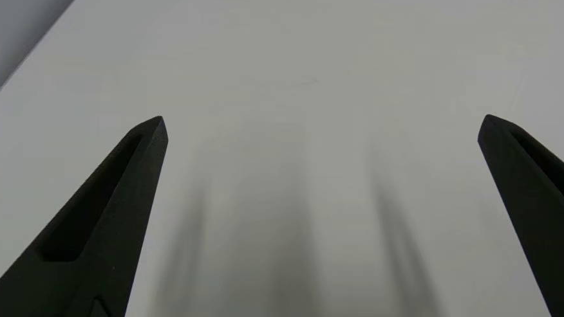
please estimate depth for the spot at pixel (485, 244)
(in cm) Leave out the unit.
20.5

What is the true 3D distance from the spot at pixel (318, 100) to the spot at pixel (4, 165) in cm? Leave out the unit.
23.0

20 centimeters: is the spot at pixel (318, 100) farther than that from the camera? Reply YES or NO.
YES

